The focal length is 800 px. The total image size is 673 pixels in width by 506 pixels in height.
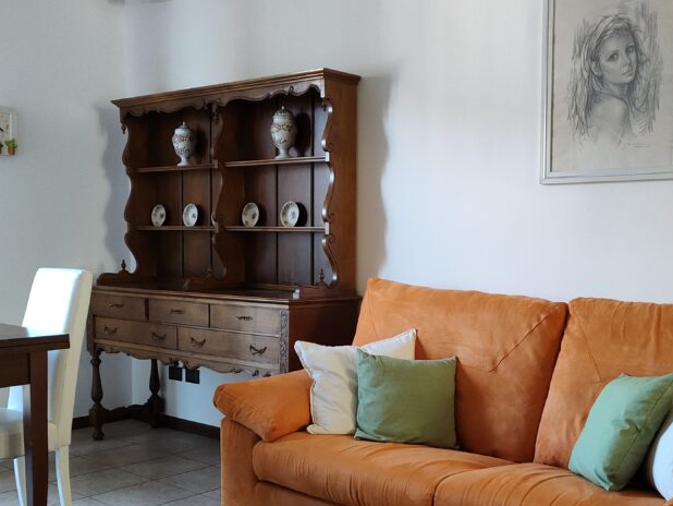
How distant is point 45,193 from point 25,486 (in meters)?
2.22

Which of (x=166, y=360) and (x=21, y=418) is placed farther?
(x=166, y=360)

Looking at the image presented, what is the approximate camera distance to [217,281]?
14.1 feet

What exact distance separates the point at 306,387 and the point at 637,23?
1814 millimetres

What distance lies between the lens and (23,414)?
287 cm

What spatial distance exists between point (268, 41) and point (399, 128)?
1.04m

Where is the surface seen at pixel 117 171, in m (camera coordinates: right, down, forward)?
(-1.35, -0.50, 5.16)

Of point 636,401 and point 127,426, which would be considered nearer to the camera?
point 636,401

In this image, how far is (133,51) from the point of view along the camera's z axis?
514 cm

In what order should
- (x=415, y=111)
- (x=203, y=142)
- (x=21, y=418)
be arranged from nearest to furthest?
(x=21, y=418) < (x=415, y=111) < (x=203, y=142)

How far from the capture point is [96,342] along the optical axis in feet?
15.5

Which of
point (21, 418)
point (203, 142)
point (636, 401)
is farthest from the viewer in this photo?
point (203, 142)

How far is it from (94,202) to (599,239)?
3.23 metres

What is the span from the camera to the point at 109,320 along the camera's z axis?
4634 mm

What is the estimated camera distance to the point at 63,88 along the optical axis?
4928 mm

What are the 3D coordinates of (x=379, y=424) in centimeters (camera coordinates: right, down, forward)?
(15, 61, 282)

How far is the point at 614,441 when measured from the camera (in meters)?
2.18

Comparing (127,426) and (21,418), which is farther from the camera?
(127,426)

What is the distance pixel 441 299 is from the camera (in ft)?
10.4

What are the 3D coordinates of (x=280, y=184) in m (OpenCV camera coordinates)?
(-0.29, -0.35, 4.27)

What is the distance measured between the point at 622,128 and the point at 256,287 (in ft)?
7.15

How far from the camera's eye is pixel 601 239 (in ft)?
9.89

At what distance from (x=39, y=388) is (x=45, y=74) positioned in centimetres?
261
